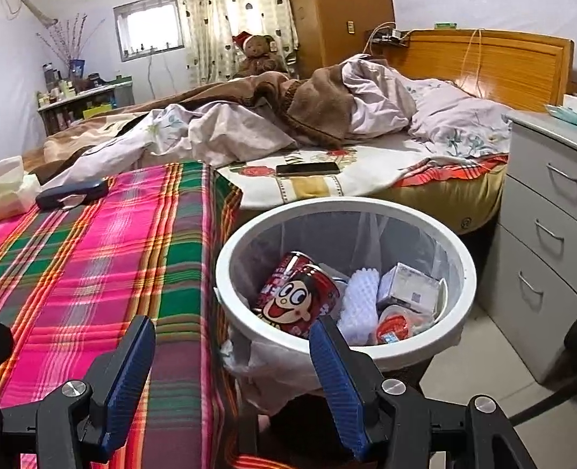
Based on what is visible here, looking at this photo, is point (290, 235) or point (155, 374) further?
point (290, 235)

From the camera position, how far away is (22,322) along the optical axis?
23.1cm

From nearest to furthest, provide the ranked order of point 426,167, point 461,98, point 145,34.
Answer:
point 426,167
point 461,98
point 145,34

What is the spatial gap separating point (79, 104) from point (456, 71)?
8.710 ft

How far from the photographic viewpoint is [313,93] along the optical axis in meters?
1.005

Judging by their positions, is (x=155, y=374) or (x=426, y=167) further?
(x=426, y=167)

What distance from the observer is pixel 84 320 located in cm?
24.2

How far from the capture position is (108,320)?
243mm

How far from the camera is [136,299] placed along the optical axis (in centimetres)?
26.7

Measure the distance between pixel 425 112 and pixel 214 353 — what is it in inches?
43.78

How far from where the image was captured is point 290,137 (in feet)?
3.186

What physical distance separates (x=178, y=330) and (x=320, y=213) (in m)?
0.227

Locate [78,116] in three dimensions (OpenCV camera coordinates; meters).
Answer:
(-1.682, -0.997, 2.206)

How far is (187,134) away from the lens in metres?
0.857

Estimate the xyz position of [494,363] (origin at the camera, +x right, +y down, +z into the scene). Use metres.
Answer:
(0.575, 0.332, 0.723)

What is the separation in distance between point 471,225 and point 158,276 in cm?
80.1

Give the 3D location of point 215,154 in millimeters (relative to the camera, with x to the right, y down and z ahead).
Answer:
(-201, -227, 898)

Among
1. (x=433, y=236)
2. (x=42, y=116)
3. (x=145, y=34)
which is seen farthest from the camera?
(x=145, y=34)

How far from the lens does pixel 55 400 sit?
0.194 ft

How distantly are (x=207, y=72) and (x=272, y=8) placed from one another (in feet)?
2.574

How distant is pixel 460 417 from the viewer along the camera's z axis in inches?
2.82

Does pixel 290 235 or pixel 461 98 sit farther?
pixel 461 98

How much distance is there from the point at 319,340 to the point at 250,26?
287.8 centimetres
